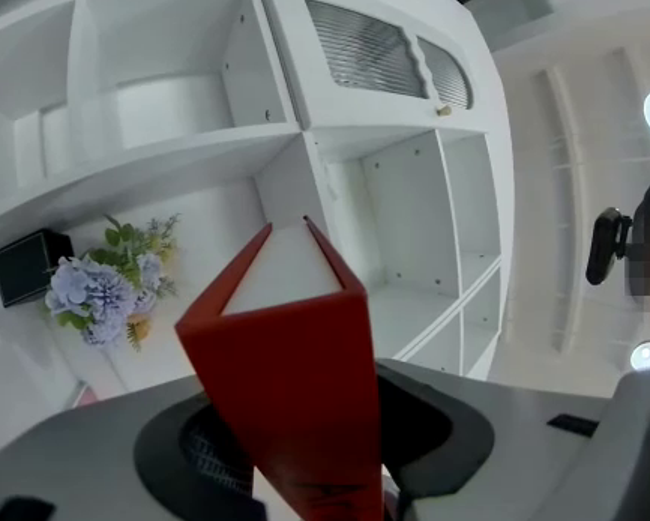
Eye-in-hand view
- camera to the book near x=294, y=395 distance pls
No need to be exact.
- 6 centimetres
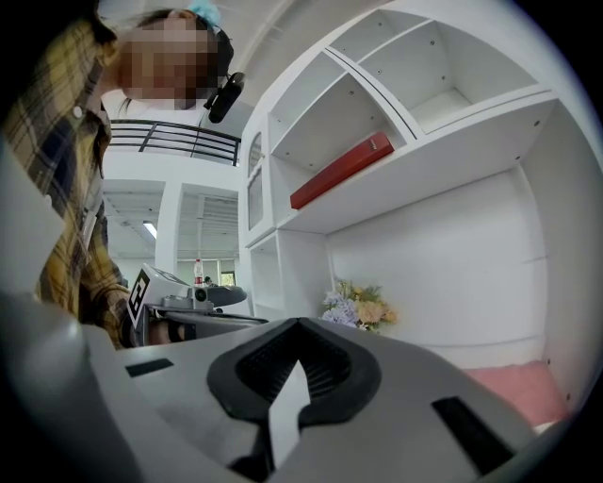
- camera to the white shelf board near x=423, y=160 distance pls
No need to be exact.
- 18 centimetres
